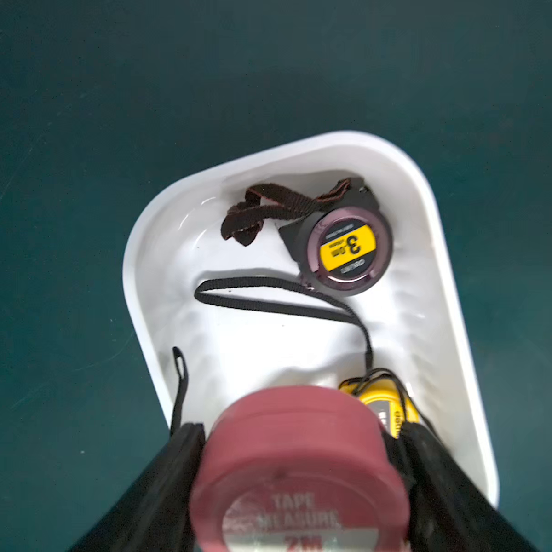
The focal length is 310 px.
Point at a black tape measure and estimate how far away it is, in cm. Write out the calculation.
Pixel: (339, 242)
Edges: (253, 186), (388, 263)
Size in the image = √((388 - 253)² + (263 - 186)²) = 155 px
Physical size ≈ 9.1 cm
Distance from the camera = focal length × physical size / size in the image = 310 × 9.1 / 155 = 18.2 cm
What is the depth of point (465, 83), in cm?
21.8
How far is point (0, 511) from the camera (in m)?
0.22
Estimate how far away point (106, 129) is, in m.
0.20
